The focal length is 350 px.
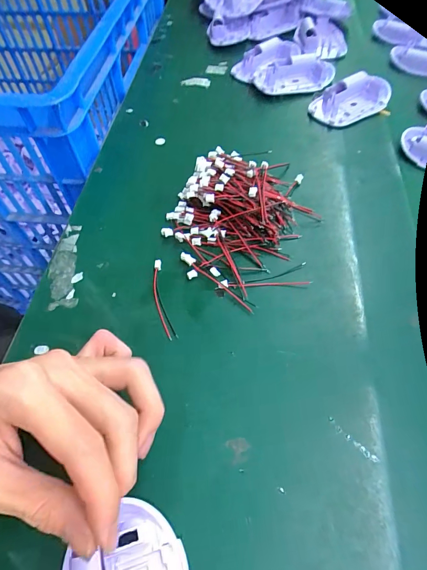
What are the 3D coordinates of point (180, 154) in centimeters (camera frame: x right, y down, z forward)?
(-3.4, -13.4, 35.8)

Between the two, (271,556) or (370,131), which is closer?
(271,556)

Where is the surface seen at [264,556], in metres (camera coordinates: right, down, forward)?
(0.026, 0.139, 0.178)

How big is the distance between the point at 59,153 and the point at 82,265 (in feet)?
0.44

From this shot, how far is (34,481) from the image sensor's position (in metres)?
0.16

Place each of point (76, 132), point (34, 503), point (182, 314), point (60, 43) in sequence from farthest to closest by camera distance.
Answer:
1. point (60, 43)
2. point (76, 132)
3. point (182, 314)
4. point (34, 503)

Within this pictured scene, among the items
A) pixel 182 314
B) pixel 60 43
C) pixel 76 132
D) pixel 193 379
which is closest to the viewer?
pixel 193 379

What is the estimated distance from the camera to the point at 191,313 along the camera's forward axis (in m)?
0.26

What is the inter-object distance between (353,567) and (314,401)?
8.2 centimetres

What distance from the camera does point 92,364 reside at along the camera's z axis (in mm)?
196

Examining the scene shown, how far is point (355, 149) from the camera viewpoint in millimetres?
343

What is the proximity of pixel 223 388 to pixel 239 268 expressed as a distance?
0.10 metres

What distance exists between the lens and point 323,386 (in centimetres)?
22.4

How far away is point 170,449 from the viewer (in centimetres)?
20.8

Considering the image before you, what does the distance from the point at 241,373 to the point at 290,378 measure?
3.2 centimetres

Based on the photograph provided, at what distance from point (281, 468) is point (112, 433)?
0.10 m

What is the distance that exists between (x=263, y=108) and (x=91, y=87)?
0.18 m

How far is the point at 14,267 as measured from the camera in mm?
542

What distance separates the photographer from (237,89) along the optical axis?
41.5 cm

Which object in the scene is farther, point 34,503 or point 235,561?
point 235,561

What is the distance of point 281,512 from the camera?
188mm

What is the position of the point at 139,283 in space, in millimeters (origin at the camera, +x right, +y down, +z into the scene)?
(-59, -1, 278)
